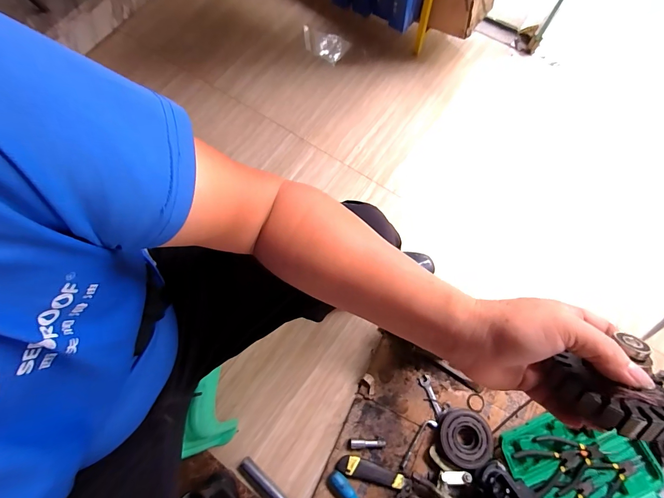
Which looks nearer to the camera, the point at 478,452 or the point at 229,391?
the point at 478,452

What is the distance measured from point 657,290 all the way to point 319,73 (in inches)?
46.28

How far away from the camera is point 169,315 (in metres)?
0.43

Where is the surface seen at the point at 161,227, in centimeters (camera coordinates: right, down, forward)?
(-11.6, -1.5, 22.3)

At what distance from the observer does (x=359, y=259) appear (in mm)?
281

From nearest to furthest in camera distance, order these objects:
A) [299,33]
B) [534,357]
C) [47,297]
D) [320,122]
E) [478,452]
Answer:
[47,297] < [534,357] < [478,452] < [320,122] < [299,33]

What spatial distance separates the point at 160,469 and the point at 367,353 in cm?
48.7

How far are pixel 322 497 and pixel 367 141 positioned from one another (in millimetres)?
932

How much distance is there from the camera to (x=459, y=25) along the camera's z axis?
980mm

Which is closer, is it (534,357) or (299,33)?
(534,357)

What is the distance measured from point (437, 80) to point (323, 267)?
1.04m

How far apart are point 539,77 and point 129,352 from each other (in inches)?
52.87

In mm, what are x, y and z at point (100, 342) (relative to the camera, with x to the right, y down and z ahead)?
(-183, 74, 257)

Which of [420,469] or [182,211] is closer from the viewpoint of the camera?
[182,211]

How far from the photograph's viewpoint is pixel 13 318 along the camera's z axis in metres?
0.17

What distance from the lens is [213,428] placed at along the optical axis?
0.69 m

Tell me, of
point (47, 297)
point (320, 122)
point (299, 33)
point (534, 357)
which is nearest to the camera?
point (47, 297)

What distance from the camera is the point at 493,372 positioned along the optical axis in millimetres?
250

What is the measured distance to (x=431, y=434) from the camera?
0.74 meters

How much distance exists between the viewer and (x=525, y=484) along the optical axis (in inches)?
26.41

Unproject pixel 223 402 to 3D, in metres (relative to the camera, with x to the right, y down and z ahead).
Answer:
(-0.267, 0.378, 0.802)

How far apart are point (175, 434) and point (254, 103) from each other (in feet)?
3.17

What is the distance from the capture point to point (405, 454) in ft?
2.43
